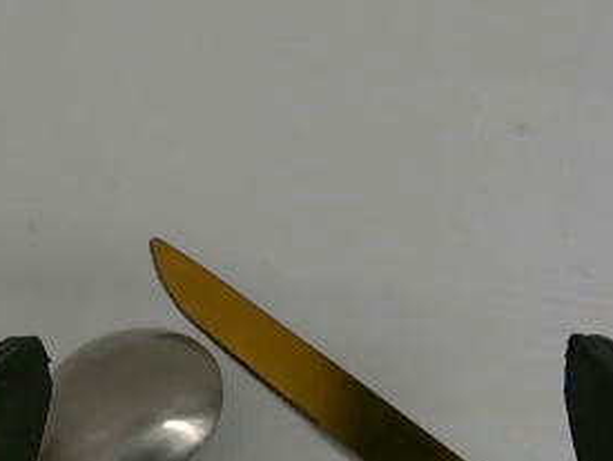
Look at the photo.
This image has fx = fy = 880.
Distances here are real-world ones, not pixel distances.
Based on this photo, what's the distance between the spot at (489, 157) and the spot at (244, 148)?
7.7 cm

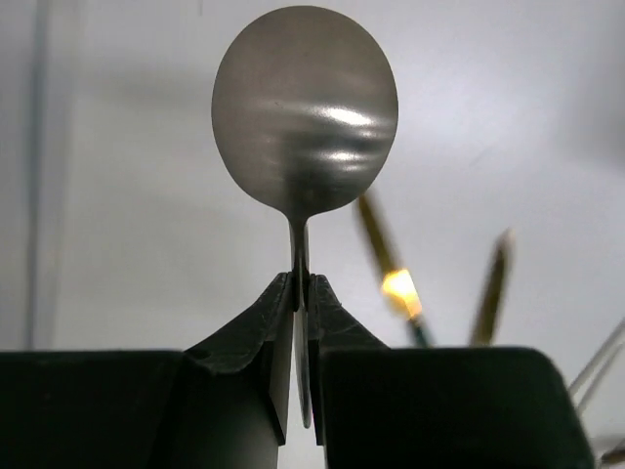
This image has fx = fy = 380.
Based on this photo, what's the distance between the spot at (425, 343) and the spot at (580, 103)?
18.8 cm

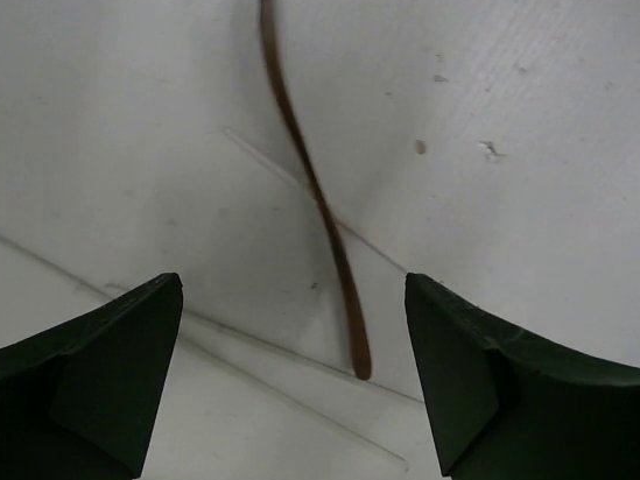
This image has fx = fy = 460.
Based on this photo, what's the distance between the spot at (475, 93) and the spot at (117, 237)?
14.5 cm

